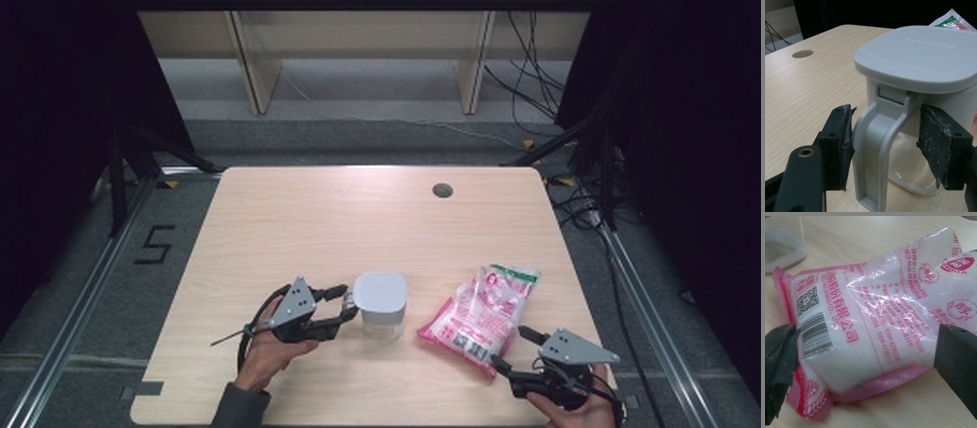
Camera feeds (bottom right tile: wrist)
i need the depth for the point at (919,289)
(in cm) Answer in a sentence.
The camera is 17.0 centimetres from the point at (919,289).
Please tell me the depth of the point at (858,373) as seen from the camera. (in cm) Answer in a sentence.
I'd estimate 13.5 centimetres.
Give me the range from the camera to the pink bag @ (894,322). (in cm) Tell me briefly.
14.2 centimetres.
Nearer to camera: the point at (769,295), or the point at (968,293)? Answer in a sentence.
The point at (968,293) is closer to the camera.
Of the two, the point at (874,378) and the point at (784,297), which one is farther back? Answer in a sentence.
The farther one is the point at (784,297).
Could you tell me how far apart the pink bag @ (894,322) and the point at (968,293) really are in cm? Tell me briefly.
~6.8 centimetres
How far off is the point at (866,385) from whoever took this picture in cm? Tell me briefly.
Estimated at 14.0 centimetres.
